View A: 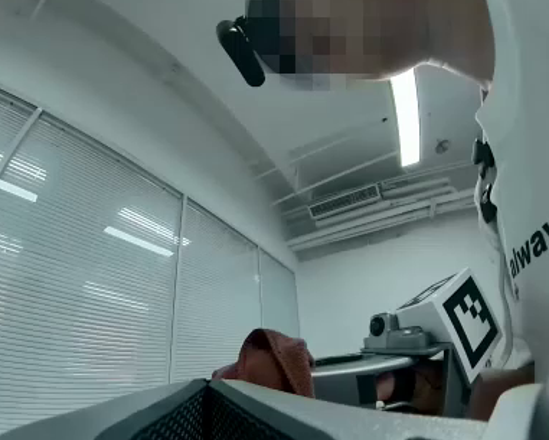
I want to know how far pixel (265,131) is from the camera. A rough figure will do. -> 2.6 m.
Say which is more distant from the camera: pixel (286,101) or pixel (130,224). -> Pixel (286,101).
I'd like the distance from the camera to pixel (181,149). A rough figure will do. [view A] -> 1.8 m.
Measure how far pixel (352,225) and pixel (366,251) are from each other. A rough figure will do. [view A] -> 0.6 m.
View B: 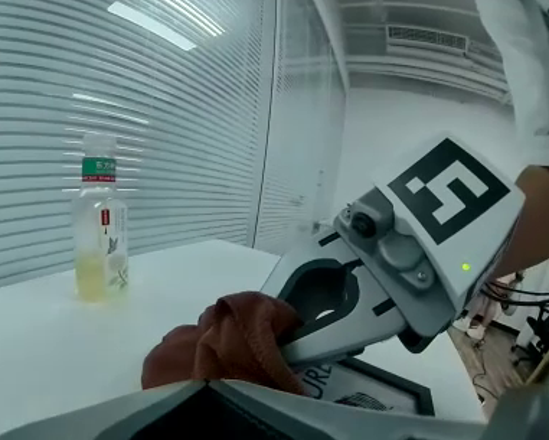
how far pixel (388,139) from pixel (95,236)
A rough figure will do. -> 3.5 m.
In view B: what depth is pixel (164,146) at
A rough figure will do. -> 0.5 m.
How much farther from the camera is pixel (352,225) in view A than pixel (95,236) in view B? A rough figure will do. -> 3.0 m.
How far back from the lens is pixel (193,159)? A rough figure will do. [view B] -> 0.6 m.
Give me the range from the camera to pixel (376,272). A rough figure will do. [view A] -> 3.2 m.
